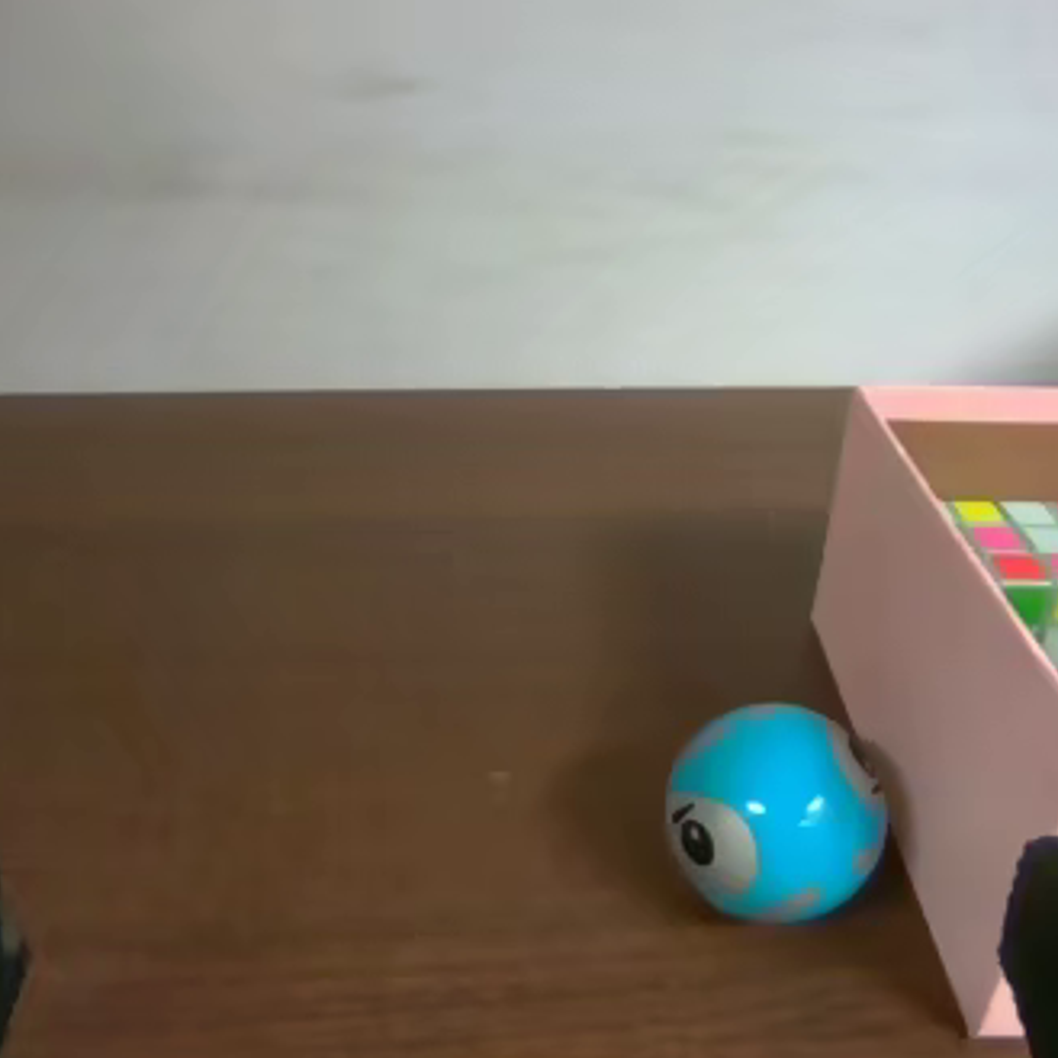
The real-world width of the blue ball at pixel (779,815) is close to 6cm.
The photo places the blue ball at pixel (779,815) at a depth of 26cm.
